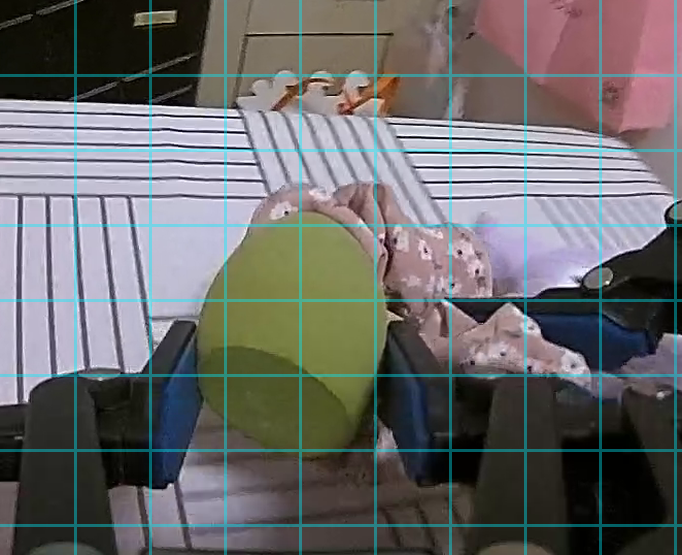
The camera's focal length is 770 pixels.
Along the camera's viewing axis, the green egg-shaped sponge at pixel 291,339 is 13.6 centimeters out.
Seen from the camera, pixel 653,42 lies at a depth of 73.6 centimeters.
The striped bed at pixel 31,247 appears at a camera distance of 23.8 centimeters.
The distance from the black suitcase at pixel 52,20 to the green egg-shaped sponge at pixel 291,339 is 67.1 centimeters.
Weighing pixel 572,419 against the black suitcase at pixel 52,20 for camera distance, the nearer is pixel 572,419.
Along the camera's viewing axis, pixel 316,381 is 13.4 centimeters out.
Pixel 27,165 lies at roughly 26.6 centimeters from the camera.
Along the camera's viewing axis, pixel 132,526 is 18.0 centimeters out.
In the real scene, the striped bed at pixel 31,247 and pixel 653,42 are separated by 69.8 centimeters, point to point.
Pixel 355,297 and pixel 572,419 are 5.6 centimeters apart.
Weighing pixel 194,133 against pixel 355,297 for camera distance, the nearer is pixel 355,297.
